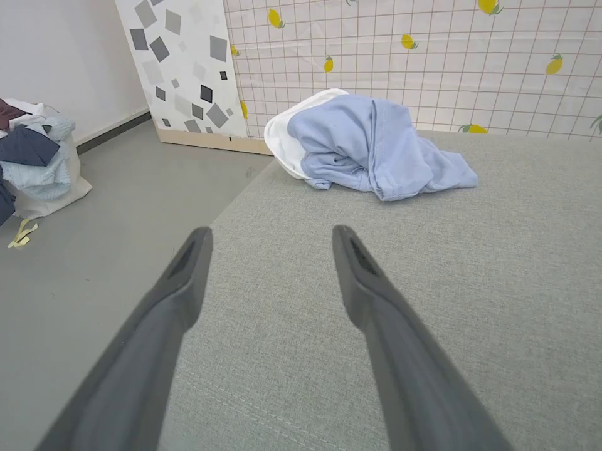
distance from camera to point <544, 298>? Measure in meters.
The camera is 0.264 meters from point <544, 298>.

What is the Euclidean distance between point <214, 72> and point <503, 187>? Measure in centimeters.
Roughly 109.8 centimeters.

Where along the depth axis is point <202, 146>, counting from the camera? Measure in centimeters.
Roughly 141.8 centimeters.

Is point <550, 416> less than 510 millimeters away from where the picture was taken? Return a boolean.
true

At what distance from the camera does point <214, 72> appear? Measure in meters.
I'd estimate 1.134 meters.

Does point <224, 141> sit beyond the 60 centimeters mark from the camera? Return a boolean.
true

